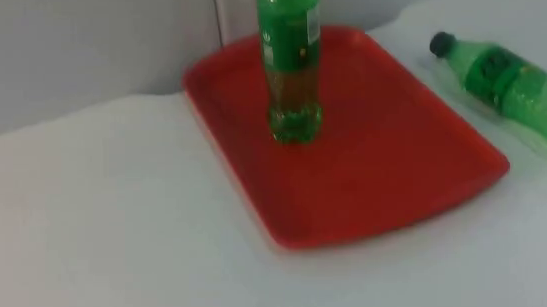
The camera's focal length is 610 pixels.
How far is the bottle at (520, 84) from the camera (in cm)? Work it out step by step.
Physical size ≈ 6.0 cm
Edges: (501, 114), (533, 65)
Apparent size = √((533 - 501)² + (114 - 65)²) = 59 px
Depth = focal length · physical size / apparent size = 610 · 6.0 / 59 = 62.0 cm
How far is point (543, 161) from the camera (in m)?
0.64
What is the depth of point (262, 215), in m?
0.58
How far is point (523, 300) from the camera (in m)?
0.51
